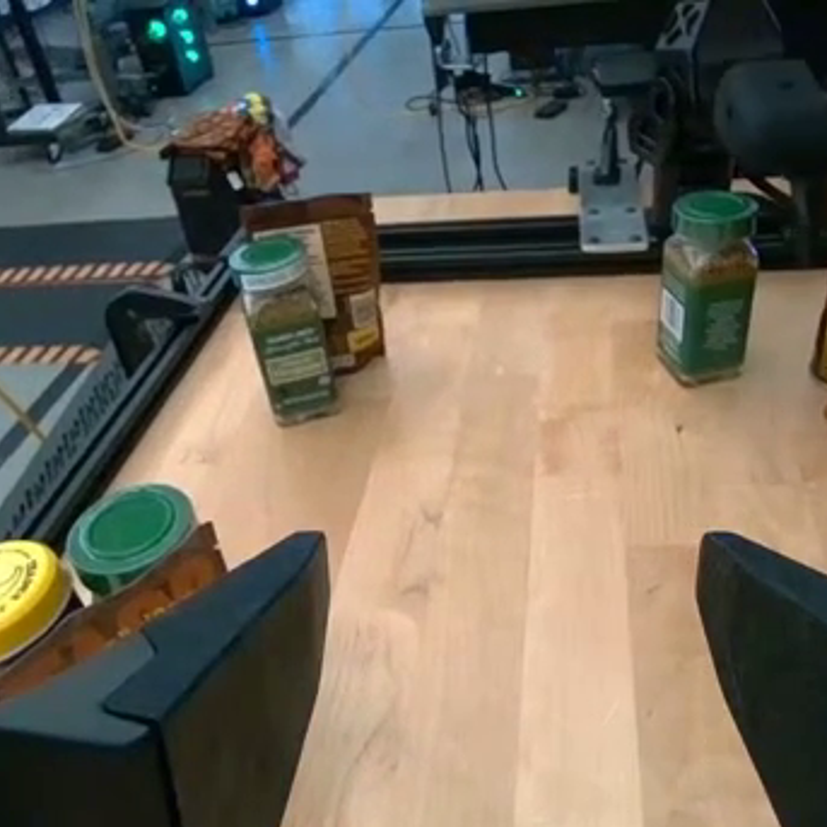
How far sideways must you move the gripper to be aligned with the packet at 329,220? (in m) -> 0.079 m left
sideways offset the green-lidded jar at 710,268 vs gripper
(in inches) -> 5.4 in right
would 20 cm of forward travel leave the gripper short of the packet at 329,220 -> Yep
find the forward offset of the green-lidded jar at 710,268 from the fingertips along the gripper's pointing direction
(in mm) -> 342 mm
